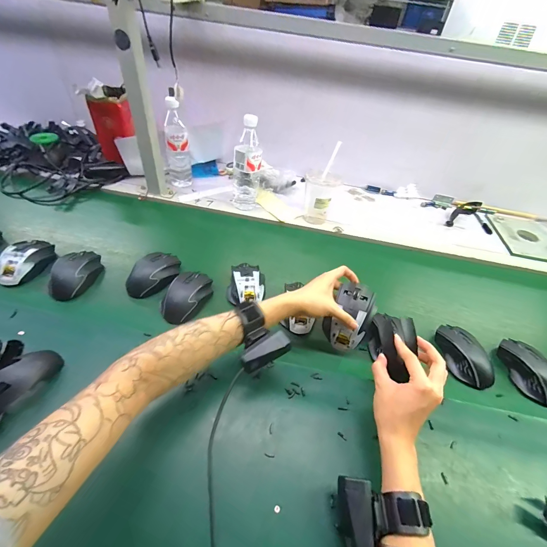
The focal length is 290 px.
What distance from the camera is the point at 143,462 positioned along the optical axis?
38.7 centimetres

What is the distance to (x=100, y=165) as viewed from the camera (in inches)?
32.25

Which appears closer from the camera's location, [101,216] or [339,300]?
[339,300]

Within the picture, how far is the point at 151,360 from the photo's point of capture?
33.4cm

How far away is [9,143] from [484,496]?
1417 millimetres

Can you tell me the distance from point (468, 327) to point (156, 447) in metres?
0.593

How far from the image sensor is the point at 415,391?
361mm

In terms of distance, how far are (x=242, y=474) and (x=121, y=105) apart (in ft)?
2.841

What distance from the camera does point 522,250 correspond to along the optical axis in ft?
2.546

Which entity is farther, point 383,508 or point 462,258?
point 462,258

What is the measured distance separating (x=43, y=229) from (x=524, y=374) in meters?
1.035

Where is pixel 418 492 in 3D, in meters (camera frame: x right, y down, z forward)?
(0.160, 0.242, 0.325)

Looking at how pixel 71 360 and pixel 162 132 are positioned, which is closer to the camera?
pixel 71 360

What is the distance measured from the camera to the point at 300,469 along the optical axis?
37.6 centimetres

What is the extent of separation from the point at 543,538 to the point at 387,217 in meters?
0.706

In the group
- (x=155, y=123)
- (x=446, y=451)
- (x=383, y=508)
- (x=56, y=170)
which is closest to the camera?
(x=383, y=508)

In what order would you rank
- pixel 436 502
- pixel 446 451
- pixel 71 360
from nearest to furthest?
pixel 436 502 < pixel 446 451 < pixel 71 360

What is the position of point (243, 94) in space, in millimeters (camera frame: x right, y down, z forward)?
(-90, -529, 870)

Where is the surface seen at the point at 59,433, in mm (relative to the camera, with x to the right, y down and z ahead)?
(-176, 131, 242)

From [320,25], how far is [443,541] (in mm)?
1226

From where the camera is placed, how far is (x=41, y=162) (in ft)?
2.668

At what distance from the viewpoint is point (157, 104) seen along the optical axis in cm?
69.6

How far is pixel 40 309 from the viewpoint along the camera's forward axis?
514 mm
